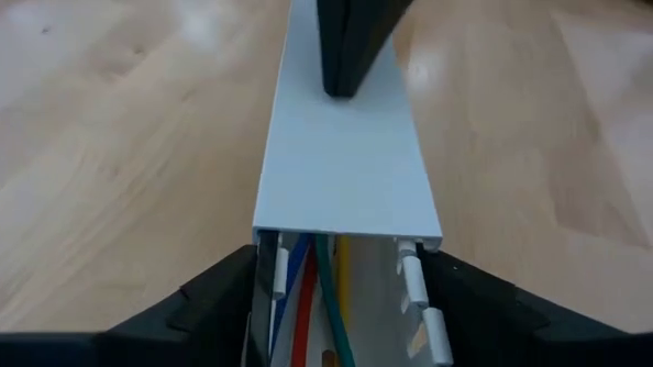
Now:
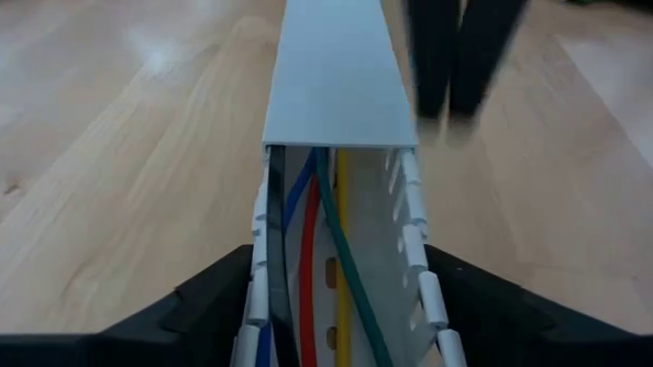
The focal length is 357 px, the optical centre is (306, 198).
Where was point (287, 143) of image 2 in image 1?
moved
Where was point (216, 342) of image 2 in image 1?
on the gripper
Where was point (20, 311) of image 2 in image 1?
[153, 110]
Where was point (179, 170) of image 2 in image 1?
[249, 57]
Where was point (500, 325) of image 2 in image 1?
on the gripper
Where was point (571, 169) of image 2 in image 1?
[528, 95]
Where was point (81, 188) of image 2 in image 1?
[184, 57]
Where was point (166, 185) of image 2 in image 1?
[240, 63]
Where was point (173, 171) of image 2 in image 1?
[244, 57]
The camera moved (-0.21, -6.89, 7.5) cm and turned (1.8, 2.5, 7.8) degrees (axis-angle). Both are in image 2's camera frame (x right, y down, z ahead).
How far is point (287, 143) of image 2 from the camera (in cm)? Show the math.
In image 1: it moved, so can't triangulate
Depth by eye: about 11.2 cm
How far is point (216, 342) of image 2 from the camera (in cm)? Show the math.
In image 1: it moves with the camera, so can't triangulate
Depth by eye: about 7.2 cm
